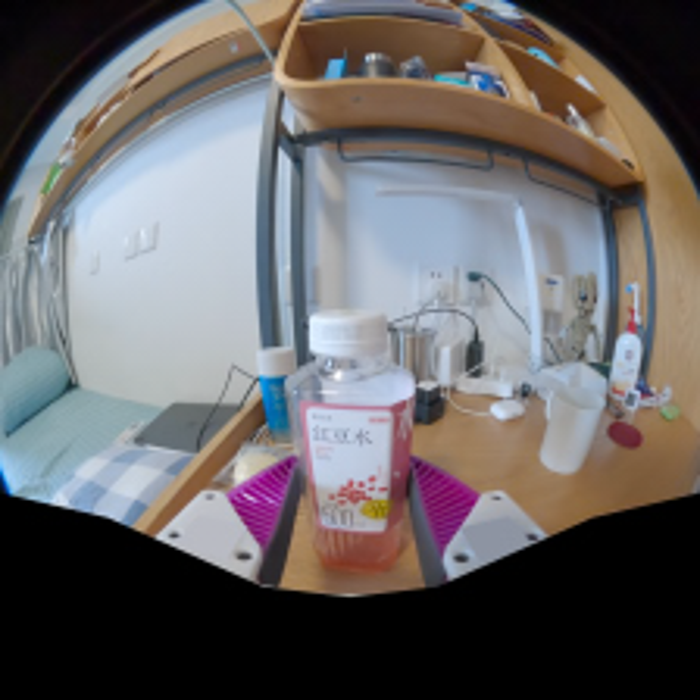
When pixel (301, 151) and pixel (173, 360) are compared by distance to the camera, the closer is pixel (301, 151).
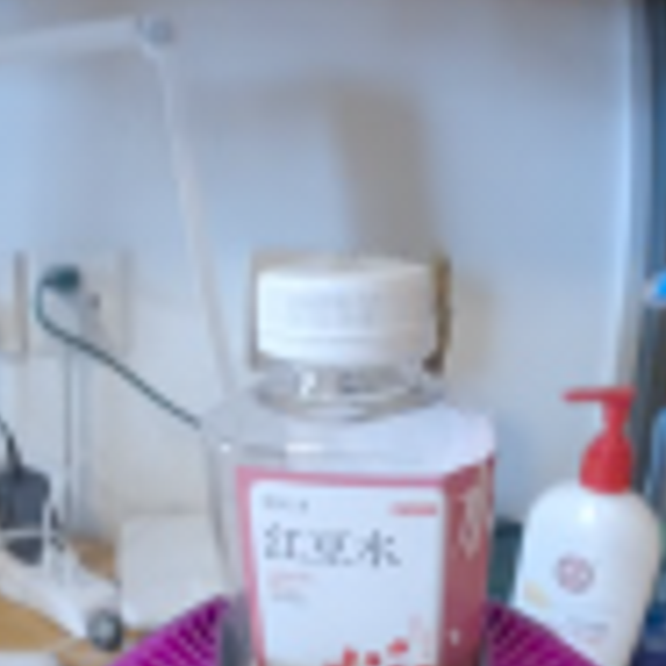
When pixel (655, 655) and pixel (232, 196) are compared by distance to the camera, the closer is pixel (655, 655).
